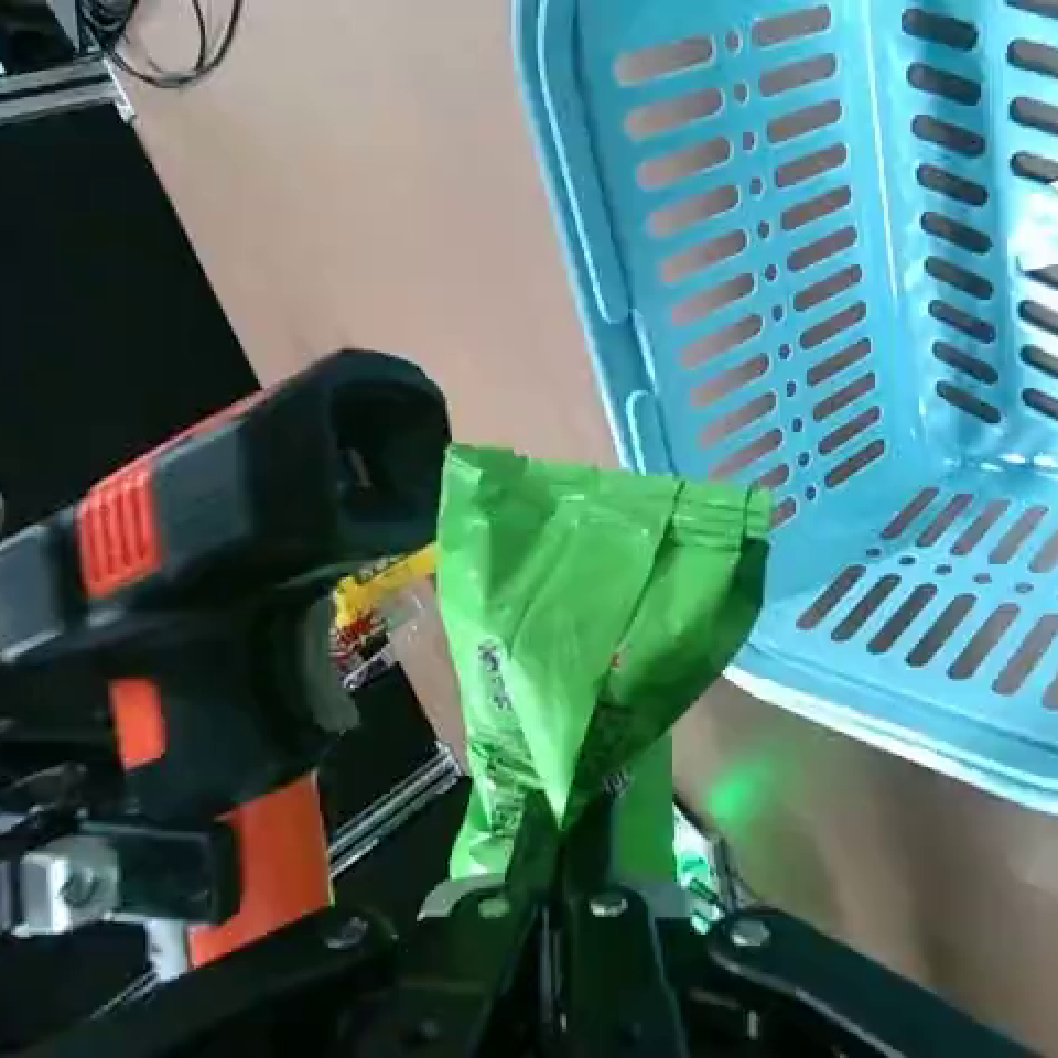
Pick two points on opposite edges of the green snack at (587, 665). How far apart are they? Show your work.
Real size: about 5.7 cm
Edges: (570, 822), (610, 472)
Size in the image = sqrt((610 - 570)^2 + (822 - 472)^2) = 352 px
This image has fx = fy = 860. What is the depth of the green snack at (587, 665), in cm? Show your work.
Distance = focal length * real size / size in the image = 860 * 5.7 / 352 = 13.9 cm
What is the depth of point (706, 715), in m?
0.80
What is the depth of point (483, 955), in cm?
9.7
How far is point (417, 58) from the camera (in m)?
0.64
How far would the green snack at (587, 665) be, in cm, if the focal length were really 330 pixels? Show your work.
Distance = focal length * real size / size in the image = 330 * 5.7 / 352 = 5.3 cm
